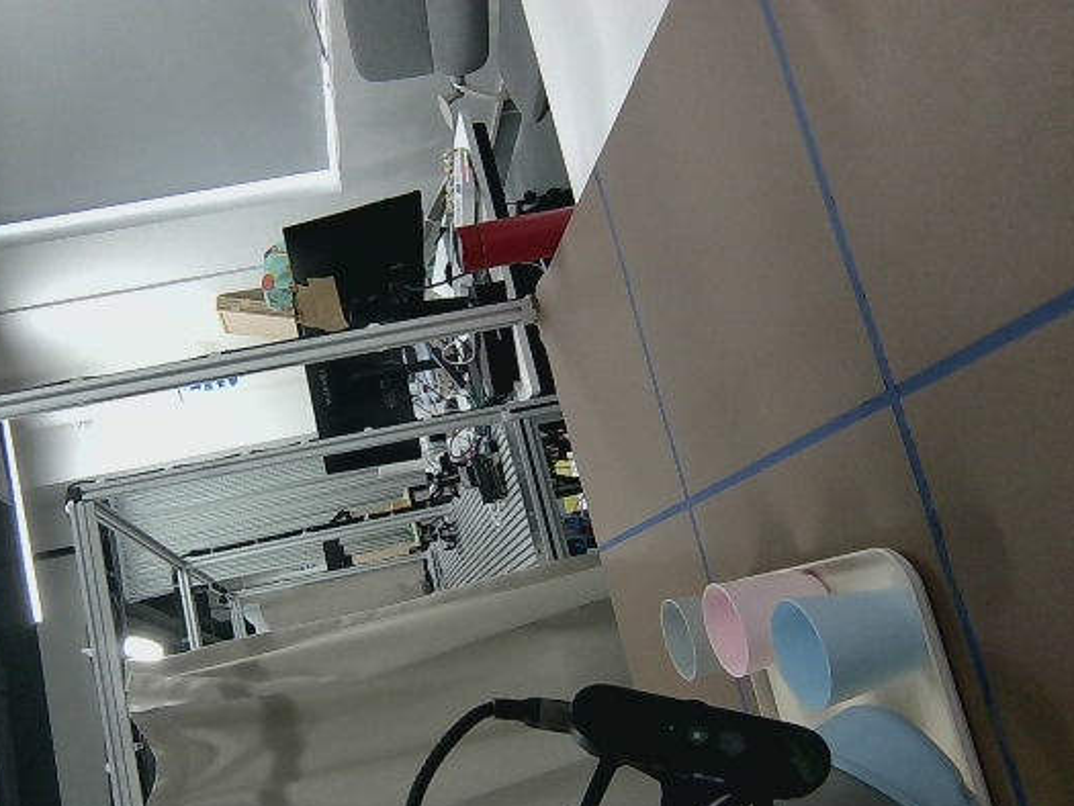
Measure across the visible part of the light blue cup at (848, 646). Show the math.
True size ≈ 9.7 cm
Edges: (778, 658), (925, 634)
Apparent size = √((925 − 778)² + (658 − 634)²) = 149 px
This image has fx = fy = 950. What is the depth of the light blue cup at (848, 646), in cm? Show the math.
Distance from the camera = focal length × true size / apparent size = 950 × 9.7 / 149 = 61.8 cm
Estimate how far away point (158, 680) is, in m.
1.890
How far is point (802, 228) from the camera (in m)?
0.685
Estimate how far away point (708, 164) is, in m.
0.808
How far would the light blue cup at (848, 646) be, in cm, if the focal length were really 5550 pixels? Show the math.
Distance from the camera = focal length × true size / apparent size = 5550 × 9.7 / 149 = 361.3 cm
